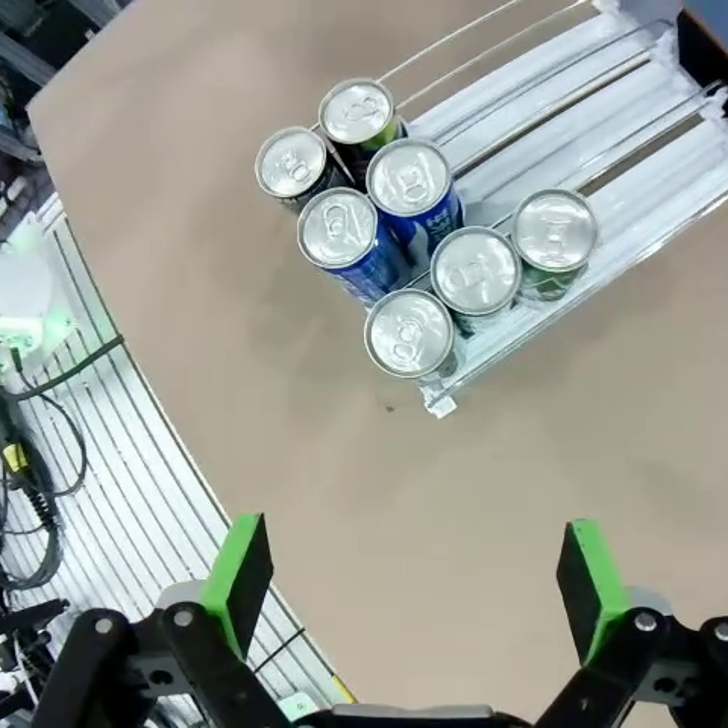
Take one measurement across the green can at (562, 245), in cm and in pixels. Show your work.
Physical size ≈ 4.7 cm
Endpoints: (514, 245), (595, 245)
Size in the image = 595 - 514 = 81 px
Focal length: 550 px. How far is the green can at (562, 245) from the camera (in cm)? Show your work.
Depth = focal length × physical size / size in the image = 550 × 4.7 / 81 = 31.9 cm
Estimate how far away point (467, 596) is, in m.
0.44
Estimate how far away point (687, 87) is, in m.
0.41
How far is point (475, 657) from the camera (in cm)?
44.1
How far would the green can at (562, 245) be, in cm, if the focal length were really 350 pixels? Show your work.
Depth = focal length × physical size / size in the image = 350 × 4.7 / 81 = 20.3 cm
